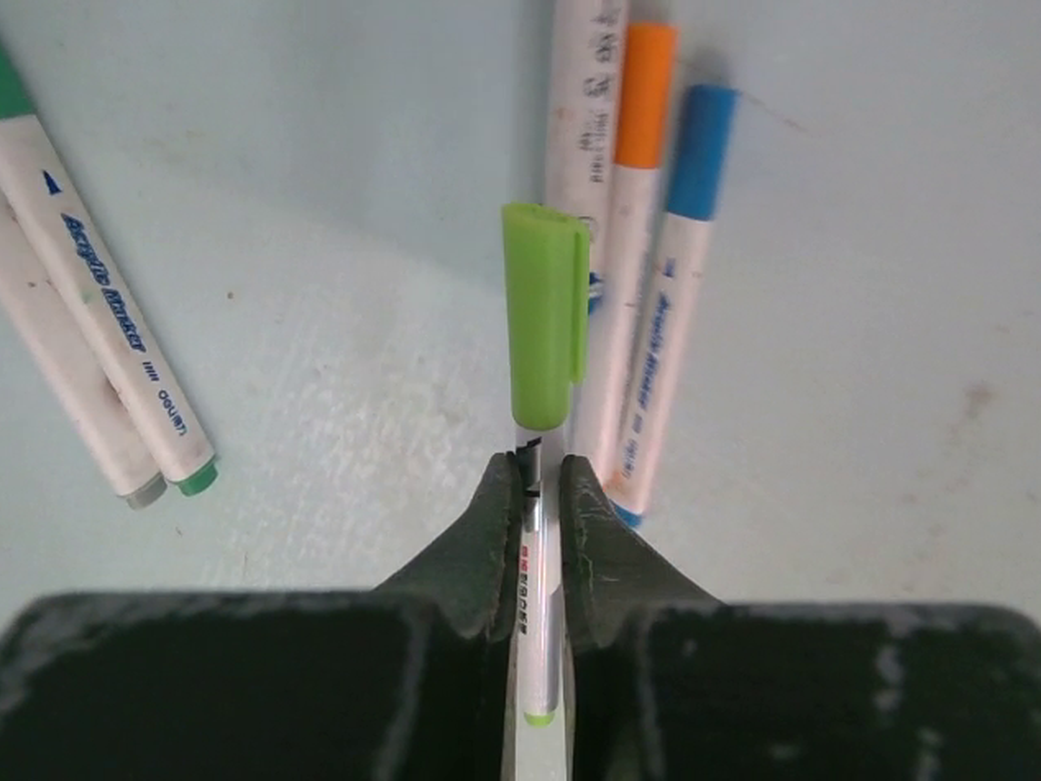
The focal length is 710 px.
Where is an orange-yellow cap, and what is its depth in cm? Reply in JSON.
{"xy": [649, 58], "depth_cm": 15.5}
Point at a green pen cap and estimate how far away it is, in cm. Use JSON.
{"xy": [542, 232], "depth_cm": 11.6}
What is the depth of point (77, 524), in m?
0.19
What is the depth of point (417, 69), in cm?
15.5
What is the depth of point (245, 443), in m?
0.19
